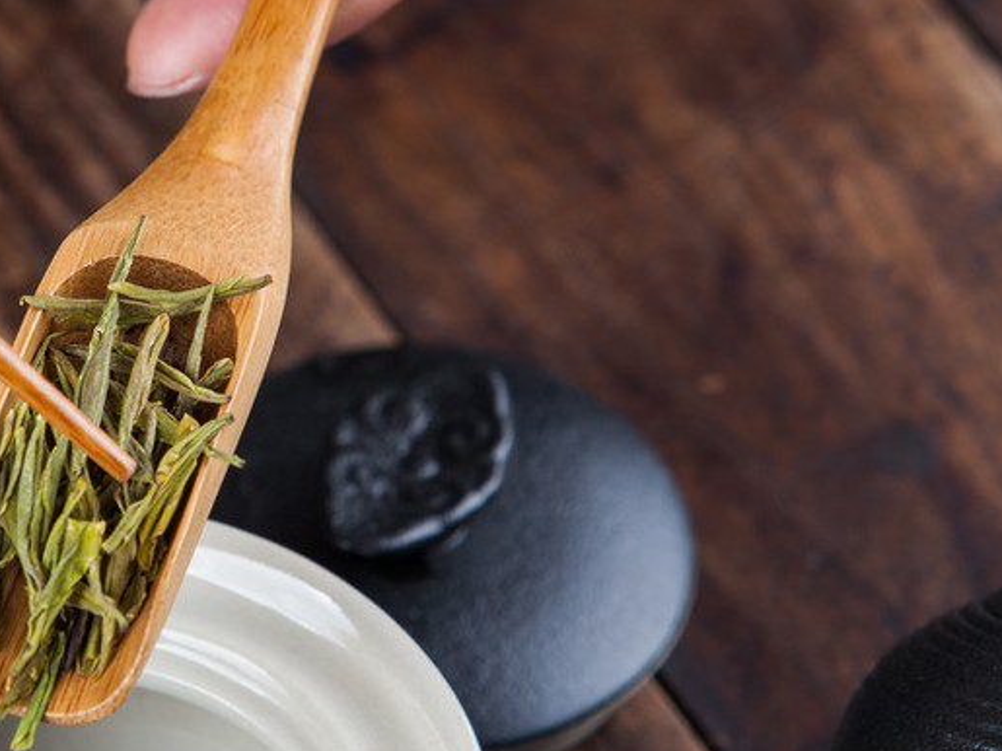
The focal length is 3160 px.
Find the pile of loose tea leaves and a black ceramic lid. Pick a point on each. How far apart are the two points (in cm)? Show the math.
Pile of loose tea leaves: at (76, 504), depth ~ 32.8 cm
Black ceramic lid: at (479, 530), depth ~ 37.0 cm
Gap in the image plane ~ 4.7 cm
Depth gap = 37.0 - 32.8 = 4.2 cm
Distance = sqrt(gap in the image plane**2 + depth gap**2) = sqrt(4.7**2 + 4.2**2) = 6.3 cm
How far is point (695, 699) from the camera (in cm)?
39.2
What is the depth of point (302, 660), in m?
0.319
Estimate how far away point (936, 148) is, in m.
0.443
